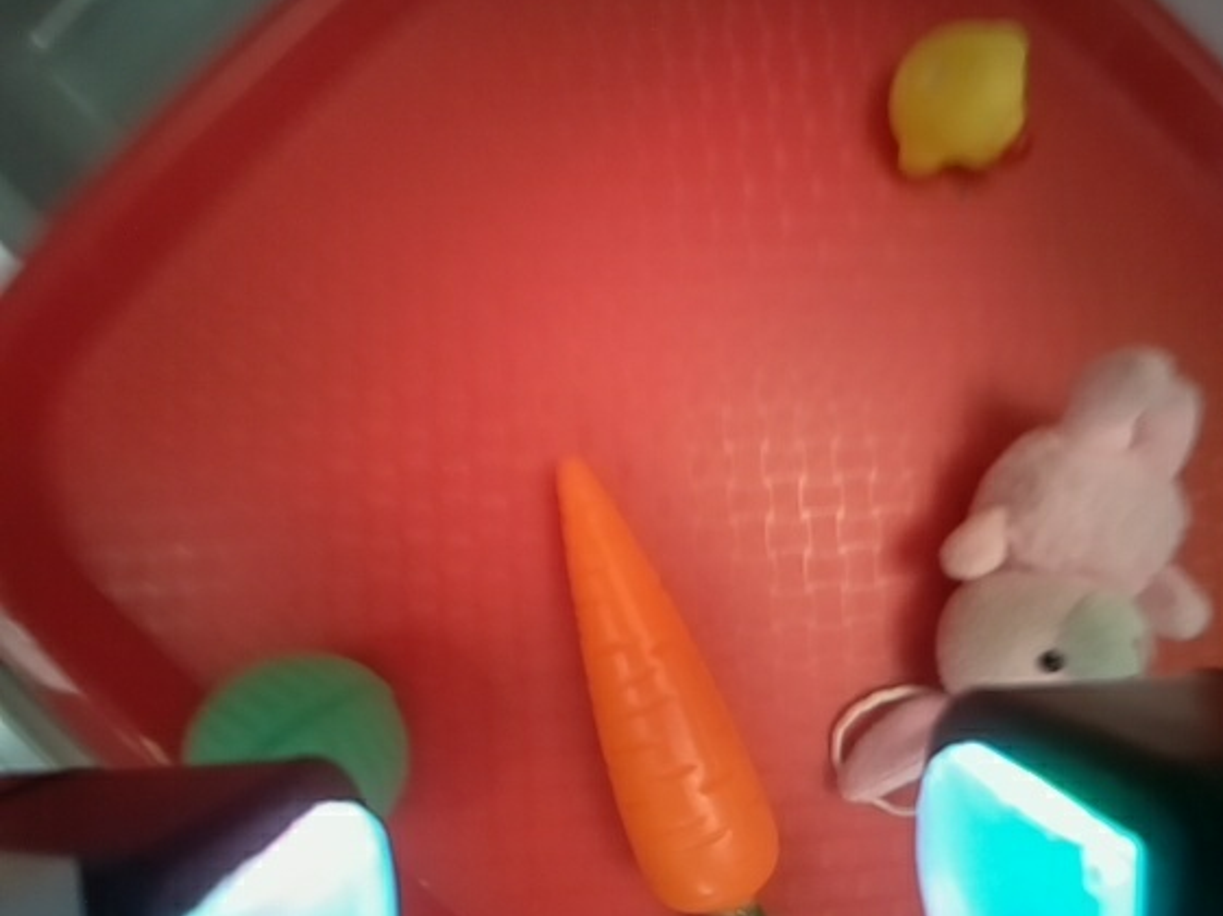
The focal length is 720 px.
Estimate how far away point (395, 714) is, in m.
0.142
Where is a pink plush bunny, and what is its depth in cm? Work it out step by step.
Location: (1062, 550)
Edge pixels: (847, 797), (1189, 455)
Apparent size = sqrt((1189 - 847)**2 + (797 - 455)**2) = 484 px
Actual size ~ 10.0 cm
Depth = focal length * actual size / apparent size = 720 * 10.0 / 484 = 14.9 cm
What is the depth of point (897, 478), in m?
0.166
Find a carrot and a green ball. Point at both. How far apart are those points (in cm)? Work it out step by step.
Carrot: pixel (689, 797), depth ~ 13.4 cm
Green ball: pixel (301, 703), depth ~ 12.7 cm
Gap across the image ~ 7.3 cm
Depth gap = 13.4 - 12.7 = 0.7 cm
Total distance = sqrt(gap across the image**2 + depth gap**2) = sqrt(7.3**2 + 0.7**2) = 7.3 cm
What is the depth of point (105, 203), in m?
0.146
